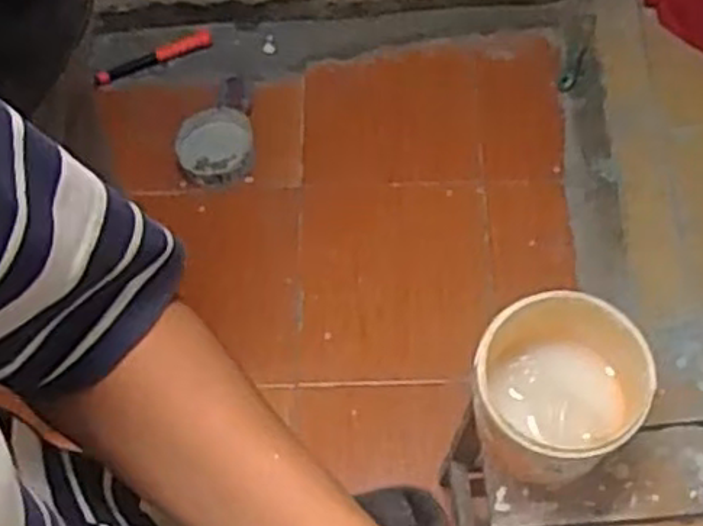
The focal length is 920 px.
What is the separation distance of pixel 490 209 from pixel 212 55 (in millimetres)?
640

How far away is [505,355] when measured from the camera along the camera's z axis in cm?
96.3

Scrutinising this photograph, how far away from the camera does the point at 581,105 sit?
180.2cm

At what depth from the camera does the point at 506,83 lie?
1.822 meters

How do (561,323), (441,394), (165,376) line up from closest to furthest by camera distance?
(165,376) → (561,323) → (441,394)

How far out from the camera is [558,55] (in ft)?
6.050

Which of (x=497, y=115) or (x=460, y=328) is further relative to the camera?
(x=497, y=115)

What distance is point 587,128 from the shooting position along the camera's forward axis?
5.819 feet

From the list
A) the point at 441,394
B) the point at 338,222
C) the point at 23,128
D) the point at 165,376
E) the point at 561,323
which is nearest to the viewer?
the point at 23,128

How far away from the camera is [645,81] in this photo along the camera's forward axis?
1.789 metres

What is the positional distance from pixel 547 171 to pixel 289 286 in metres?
0.524

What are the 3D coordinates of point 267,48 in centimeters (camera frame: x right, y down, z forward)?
(-16.7, -42.6, 187.8)

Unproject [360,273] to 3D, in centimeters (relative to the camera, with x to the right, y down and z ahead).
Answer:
(1.6, 1.9, 167.8)

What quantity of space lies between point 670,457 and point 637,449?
36mm

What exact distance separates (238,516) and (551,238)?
1.298 m

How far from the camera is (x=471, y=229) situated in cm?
168.0

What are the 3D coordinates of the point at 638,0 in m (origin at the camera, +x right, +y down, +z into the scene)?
(0.563, -0.511, 1.842)

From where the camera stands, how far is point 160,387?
0.441 m

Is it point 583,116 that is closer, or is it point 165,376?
point 165,376

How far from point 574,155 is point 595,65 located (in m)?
0.197

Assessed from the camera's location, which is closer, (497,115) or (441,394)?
(441,394)

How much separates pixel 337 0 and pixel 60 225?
1.556m

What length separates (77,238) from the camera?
391 millimetres
